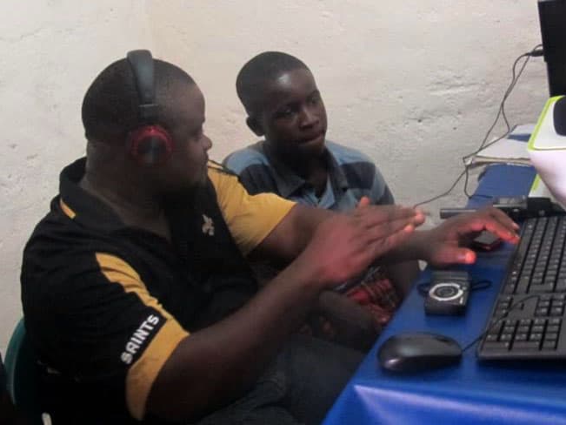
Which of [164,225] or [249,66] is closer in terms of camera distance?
[164,225]

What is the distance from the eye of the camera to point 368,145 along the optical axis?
2478mm

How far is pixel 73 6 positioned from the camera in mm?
2180

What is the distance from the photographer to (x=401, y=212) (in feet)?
4.10

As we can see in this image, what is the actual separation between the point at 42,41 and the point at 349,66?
0.86 meters

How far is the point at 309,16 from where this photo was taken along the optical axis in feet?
7.88

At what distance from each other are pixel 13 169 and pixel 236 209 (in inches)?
27.3

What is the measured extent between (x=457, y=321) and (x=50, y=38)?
1418 millimetres

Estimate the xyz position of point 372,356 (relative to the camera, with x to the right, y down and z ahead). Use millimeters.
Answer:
(109, 175, 1006)

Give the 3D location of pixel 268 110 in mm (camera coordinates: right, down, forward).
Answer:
(-33, -227, 1852)

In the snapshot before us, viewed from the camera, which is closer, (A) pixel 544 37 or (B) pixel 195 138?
(B) pixel 195 138

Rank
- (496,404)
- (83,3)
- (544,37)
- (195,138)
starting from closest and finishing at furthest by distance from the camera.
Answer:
1. (496,404)
2. (195,138)
3. (544,37)
4. (83,3)

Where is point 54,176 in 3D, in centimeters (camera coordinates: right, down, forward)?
(-56, -9, 208)

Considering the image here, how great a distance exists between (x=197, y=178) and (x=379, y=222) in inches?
11.6

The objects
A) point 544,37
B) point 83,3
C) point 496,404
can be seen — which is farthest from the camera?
point 83,3

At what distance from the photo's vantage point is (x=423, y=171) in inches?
96.3

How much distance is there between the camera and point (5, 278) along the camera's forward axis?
1.94 meters

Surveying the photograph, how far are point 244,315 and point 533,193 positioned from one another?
62cm

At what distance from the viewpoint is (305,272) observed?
1168 mm

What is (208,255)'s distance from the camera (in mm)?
1420

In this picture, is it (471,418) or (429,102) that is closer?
(471,418)

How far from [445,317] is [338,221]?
0.22m

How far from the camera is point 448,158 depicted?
2407mm
